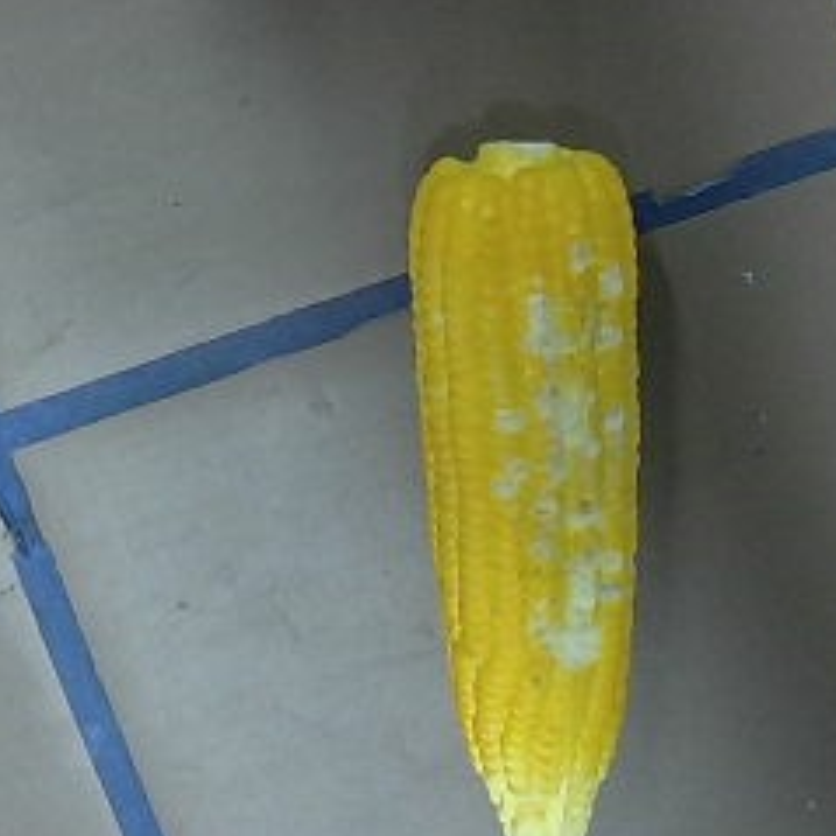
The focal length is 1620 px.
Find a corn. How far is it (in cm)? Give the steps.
Location: (519, 239)
Edges: (430, 512), (633, 507)
Size in the image = √((633 - 430)² + (512 - 507)²) = 203 px
Physical size ≈ 4.6 cm
Depth = focal length × physical size / size in the image = 1620 × 4.6 / 203 = 36.7 cm
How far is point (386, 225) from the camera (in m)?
0.397
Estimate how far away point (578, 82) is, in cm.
39.1
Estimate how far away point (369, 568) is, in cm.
41.5
